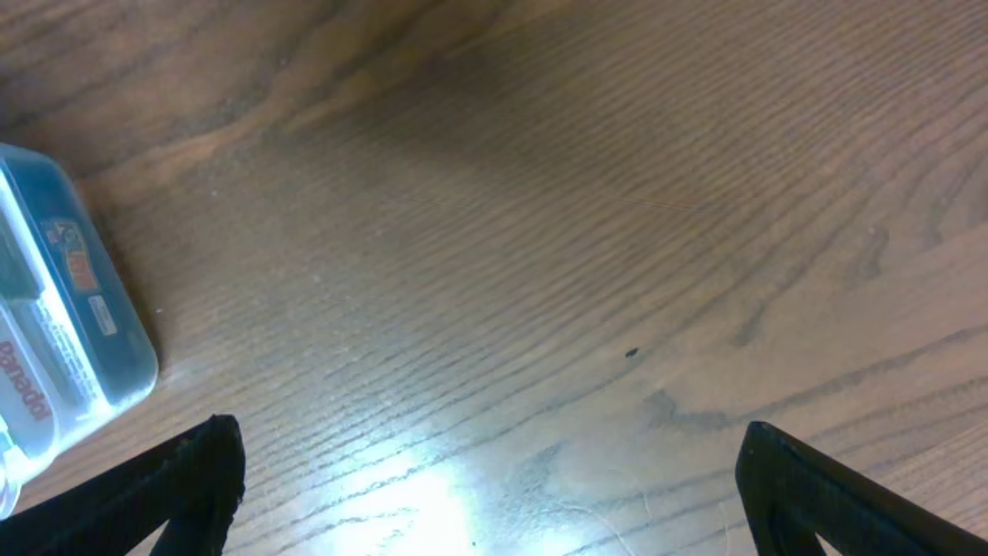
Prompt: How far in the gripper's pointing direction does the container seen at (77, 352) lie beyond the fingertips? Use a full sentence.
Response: The approach-axis offset between the TCP and the container seen at (77, 352) is 8 cm.

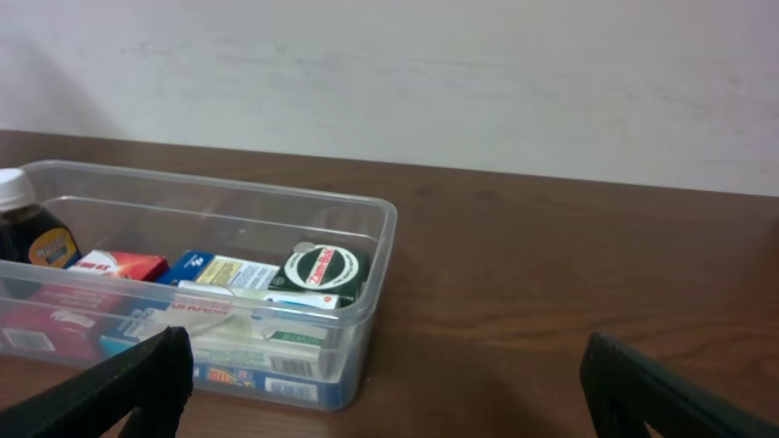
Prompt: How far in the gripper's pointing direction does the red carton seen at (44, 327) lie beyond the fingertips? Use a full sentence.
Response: The approach-axis offset between the TCP and the red carton seen at (44, 327) is 14 cm.

